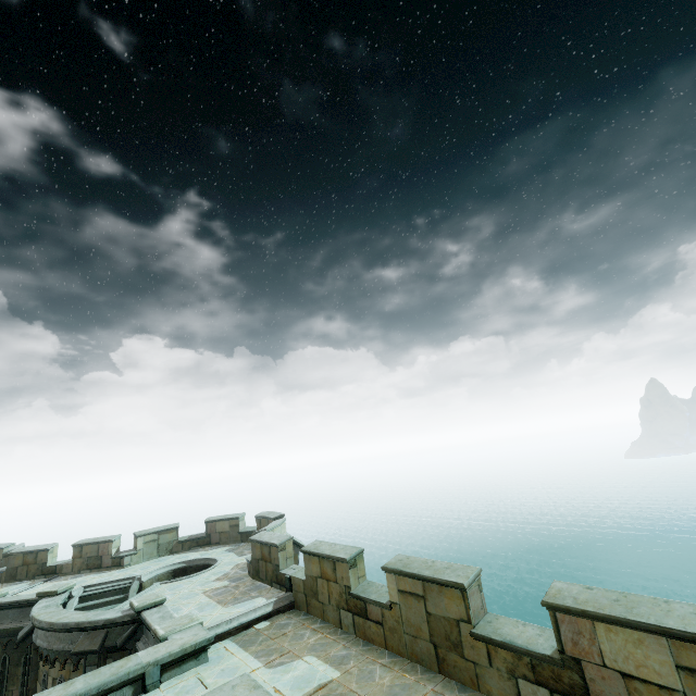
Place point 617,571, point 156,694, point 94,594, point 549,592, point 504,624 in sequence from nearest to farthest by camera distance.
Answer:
point 549,592 → point 504,624 → point 156,694 → point 94,594 → point 617,571

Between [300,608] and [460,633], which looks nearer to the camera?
[460,633]

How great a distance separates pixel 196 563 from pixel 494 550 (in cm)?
8228

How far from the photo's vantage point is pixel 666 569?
64.6m

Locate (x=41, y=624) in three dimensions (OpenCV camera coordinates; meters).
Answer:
(-10.36, 9.36, 11.77)

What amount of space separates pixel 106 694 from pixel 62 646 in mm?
6111

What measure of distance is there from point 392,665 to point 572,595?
4.42 metres

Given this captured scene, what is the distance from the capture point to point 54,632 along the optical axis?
11.5m

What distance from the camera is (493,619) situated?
678cm

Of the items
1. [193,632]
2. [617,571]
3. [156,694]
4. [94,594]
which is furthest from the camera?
[617,571]

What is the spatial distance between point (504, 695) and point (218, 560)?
574 inches

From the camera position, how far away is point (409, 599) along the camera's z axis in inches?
308

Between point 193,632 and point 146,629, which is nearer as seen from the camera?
point 193,632

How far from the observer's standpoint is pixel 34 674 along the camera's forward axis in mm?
12414

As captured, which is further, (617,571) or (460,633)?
(617,571)

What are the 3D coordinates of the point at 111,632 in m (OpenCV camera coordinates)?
(-7.66, 9.21, 11.27)

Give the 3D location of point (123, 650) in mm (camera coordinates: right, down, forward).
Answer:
(-7305, 9852, 11320)

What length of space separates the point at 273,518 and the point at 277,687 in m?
11.4

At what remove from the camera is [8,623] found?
47.3 feet

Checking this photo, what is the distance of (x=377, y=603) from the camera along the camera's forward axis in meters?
8.45

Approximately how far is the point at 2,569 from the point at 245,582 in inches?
631

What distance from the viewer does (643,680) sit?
187 inches

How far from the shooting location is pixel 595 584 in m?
66.1
